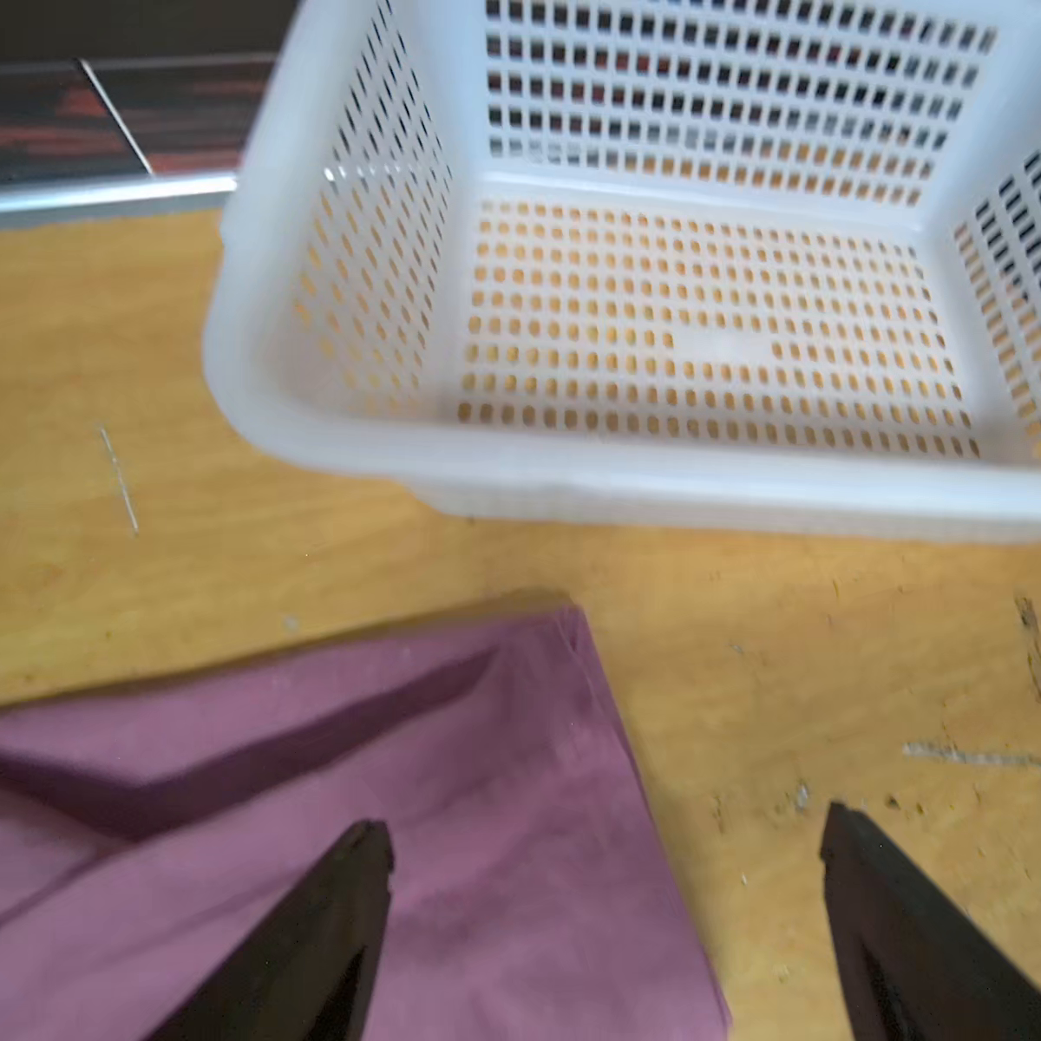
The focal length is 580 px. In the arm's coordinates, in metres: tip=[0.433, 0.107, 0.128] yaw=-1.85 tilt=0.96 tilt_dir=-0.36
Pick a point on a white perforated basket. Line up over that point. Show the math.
White perforated basket: pixel (788, 265)
Going straight down, the gripper lands at: (549, 852)
Gap right in the image: about 0.121 m
Gap up in the image: about 0.271 m
Image right, in the arm's axes = (cos(yaw), sin(yaw)) = (cos(-1.85), sin(-1.85)) = (-0.276, -0.961)
Image up, in the arm's axes = (-sin(yaw), cos(yaw)) = (0.961, -0.276)
Move = gap right * image right + gap up * image up = 0.121 * (-0.276, -0.961) + 0.271 * (0.961, -0.276) = (0.227, -0.191) m
Target = tip + move = (0.433, 0.107) + (0.227, -0.191) = (0.660, -0.084) m
Distance to move = sqrt(0.227^2 + (-0.191)^2) = 0.297 m
Lined up already (within 0.02 m)? 0.297 >= 0.02, so no
